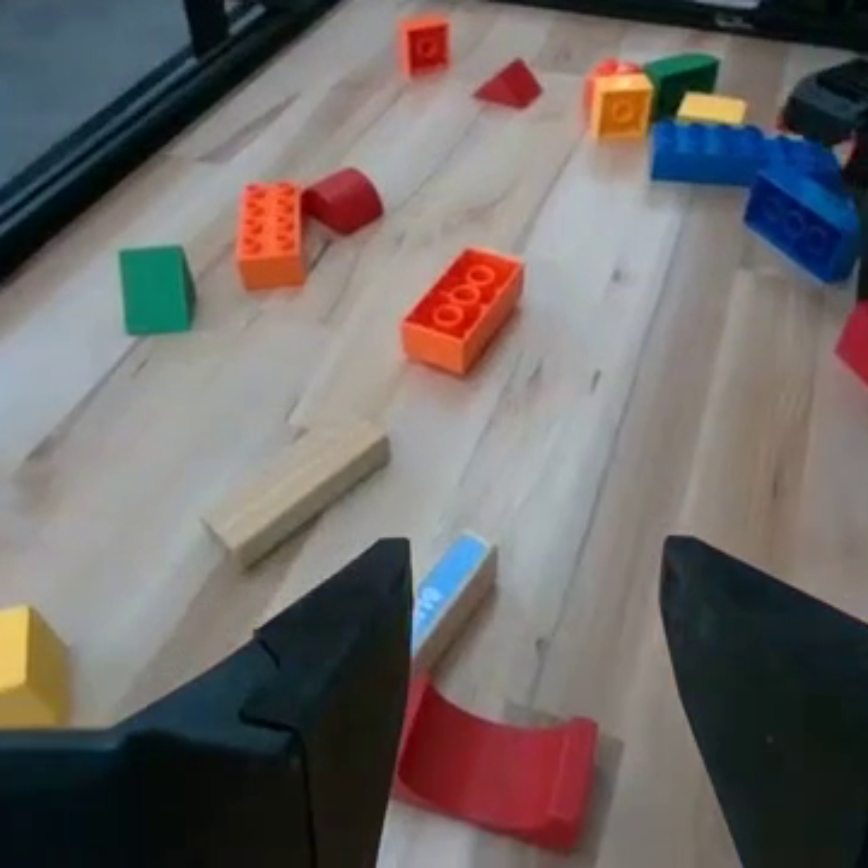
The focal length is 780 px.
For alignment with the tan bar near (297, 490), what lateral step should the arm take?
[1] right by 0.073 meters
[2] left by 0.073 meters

[2] left by 0.073 meters

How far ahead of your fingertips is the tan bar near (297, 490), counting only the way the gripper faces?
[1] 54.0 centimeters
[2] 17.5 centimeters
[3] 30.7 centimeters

[2] 17.5 centimeters

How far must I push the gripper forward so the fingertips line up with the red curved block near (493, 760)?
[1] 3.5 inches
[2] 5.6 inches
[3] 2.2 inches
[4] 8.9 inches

[1] 3.5 inches

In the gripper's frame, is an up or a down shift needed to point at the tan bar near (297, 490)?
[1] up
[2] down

[2] down

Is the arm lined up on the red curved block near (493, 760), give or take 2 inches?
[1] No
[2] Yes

[1] No

